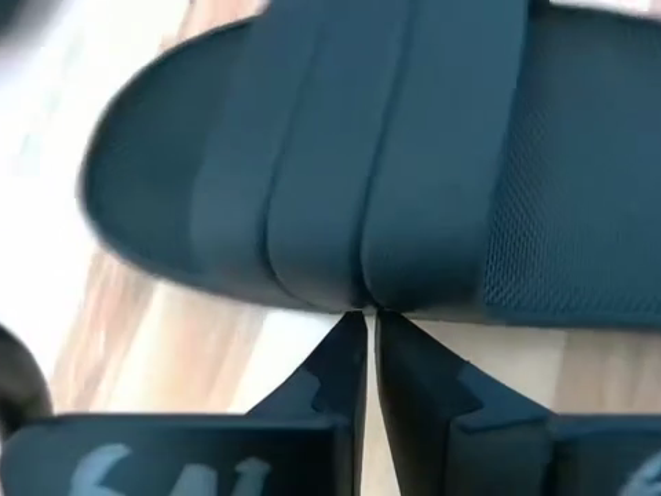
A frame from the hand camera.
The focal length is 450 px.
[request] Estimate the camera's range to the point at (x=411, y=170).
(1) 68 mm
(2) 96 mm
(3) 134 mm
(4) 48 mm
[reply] 2
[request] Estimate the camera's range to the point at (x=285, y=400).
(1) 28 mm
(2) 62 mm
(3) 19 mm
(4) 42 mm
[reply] 2
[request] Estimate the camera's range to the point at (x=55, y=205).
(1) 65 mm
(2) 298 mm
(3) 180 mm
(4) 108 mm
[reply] 3
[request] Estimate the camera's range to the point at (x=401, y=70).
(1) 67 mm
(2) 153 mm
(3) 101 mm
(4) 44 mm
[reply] 3
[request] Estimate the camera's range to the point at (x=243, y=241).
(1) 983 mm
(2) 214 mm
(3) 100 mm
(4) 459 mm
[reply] 3
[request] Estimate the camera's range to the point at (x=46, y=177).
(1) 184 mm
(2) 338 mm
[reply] 1
